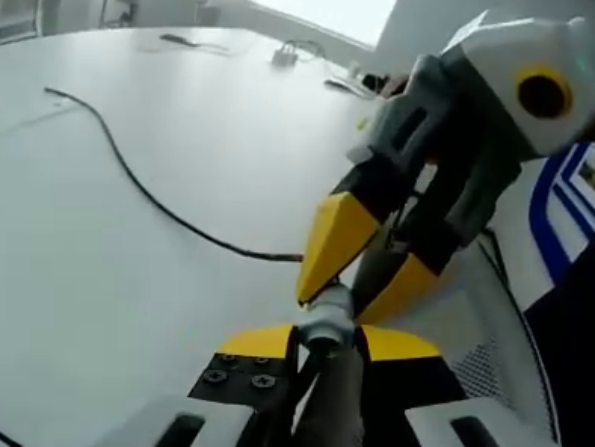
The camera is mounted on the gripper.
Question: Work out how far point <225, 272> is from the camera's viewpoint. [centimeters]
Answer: 34.7 cm

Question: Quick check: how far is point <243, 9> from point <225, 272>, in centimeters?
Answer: 278.9 cm

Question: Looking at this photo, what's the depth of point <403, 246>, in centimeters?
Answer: 14.7 cm

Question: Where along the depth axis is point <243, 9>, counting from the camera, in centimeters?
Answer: 233.2 cm

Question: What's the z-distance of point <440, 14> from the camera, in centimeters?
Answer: 180.8 cm

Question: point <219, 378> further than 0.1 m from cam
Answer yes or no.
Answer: no

